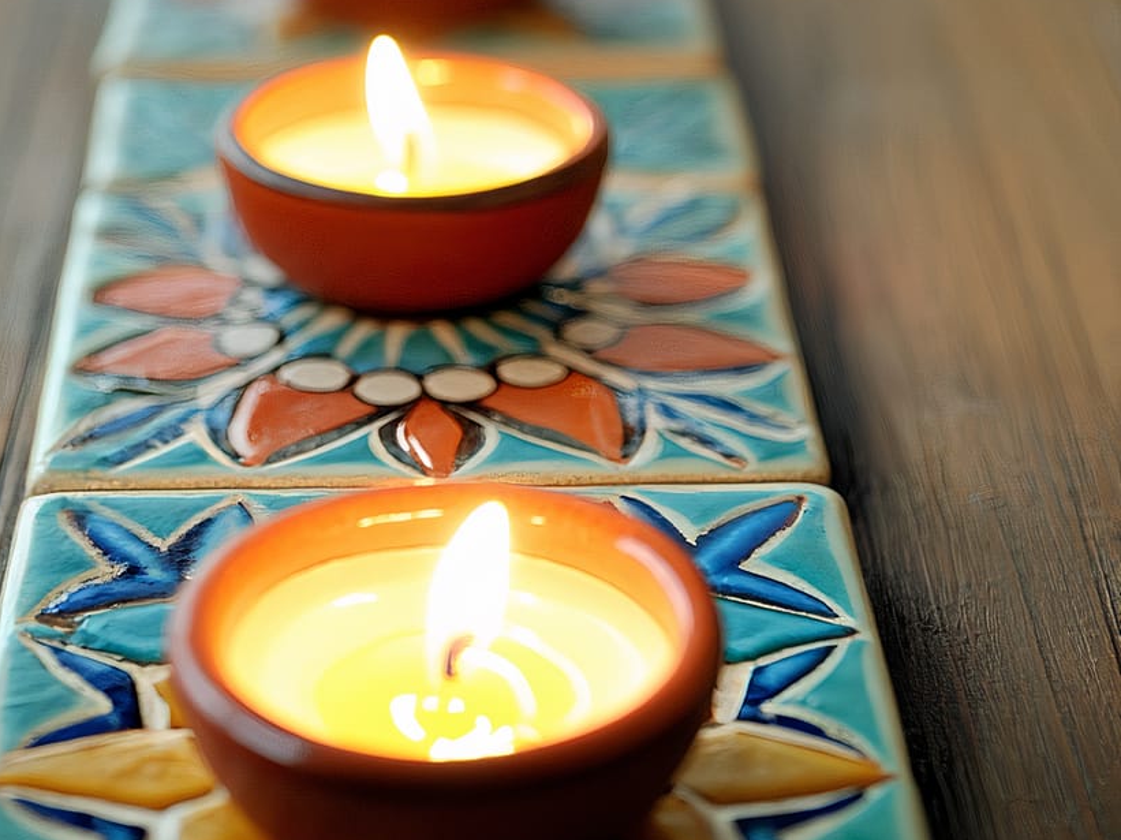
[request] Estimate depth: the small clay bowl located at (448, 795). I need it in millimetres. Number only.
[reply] 331
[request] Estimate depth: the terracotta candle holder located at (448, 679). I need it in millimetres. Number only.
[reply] 365
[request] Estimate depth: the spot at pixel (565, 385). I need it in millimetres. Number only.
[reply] 459
